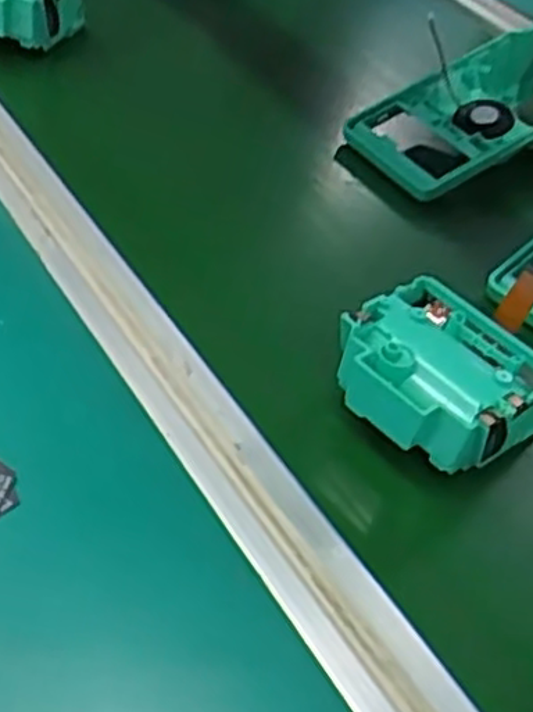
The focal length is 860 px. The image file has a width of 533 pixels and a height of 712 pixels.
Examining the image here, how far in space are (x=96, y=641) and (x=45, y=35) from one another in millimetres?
433

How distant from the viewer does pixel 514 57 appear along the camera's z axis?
587 mm

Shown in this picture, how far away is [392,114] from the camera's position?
55.5cm

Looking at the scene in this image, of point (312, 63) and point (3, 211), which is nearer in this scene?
point (3, 211)

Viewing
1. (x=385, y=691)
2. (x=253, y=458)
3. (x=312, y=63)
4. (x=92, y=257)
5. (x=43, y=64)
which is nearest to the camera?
(x=385, y=691)

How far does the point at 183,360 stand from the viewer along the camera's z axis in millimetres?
375

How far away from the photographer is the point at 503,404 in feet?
1.081

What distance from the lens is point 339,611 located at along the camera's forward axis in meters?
0.288

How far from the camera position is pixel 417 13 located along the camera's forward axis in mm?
745

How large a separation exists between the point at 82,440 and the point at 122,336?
2.54 inches

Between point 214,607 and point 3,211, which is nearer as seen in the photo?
point 214,607

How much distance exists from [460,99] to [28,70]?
10.94 inches

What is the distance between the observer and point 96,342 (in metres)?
0.370

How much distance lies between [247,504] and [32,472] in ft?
0.268

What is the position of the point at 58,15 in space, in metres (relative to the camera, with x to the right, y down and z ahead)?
(-0.136, -0.218, 0.583)

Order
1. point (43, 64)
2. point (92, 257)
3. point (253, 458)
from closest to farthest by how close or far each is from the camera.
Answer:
1. point (253, 458)
2. point (92, 257)
3. point (43, 64)

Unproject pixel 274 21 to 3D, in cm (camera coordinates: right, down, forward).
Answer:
(0.4, -26.0, 72.4)

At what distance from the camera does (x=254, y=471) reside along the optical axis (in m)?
0.331

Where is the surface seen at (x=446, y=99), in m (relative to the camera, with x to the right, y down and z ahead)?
(0.110, -0.156, 0.573)

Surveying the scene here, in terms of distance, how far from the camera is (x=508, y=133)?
21.09 inches

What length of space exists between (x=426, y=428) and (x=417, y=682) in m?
0.100

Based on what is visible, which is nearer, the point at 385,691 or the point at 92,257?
the point at 385,691

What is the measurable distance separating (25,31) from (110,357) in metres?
0.302
